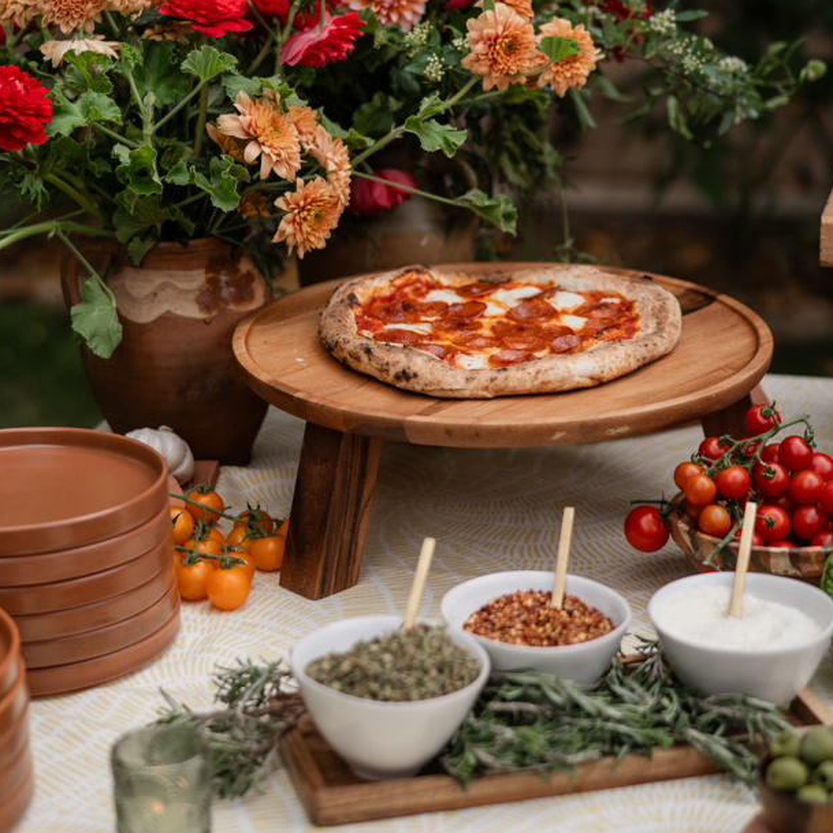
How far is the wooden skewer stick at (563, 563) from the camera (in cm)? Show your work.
Edge pixels: (569, 505), (556, 609)
Physical size ≈ 9.8 cm
Size in the image = √((569 − 556)² + (609 − 505)²) = 105 px
Focal length ≈ 1390 px
Depth = focal length × physical size / size in the image = 1390 × 9.8 / 105 = 129.7 cm
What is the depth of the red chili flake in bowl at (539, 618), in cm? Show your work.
Edge pixels: (470, 614), (614, 626)
Physical size ≈ 13.3 cm
Size in the image = √((614 − 470)² + (626 − 614)²) = 144 px
Depth = focal length × physical size / size in the image = 1390 × 13.3 / 144 = 128.4 cm
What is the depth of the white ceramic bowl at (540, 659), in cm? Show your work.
Edge pixels: (440, 605), (622, 637)
Physical size ≈ 16.9 cm
Size in the image = √((622 − 440)² + (637 − 605)²) = 185 px
Depth = focal length × physical size / size in the image = 1390 × 16.9 / 185 = 127.0 cm
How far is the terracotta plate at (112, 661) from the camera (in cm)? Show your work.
Edge pixels: (29, 691), (179, 628)
Physical size ≈ 16.1 cm
Size in the image = √((179 − 29)² + (691 − 628)²) = 163 px
Depth = focal length × physical size / size in the image = 1390 × 16.1 / 163 = 137.3 cm
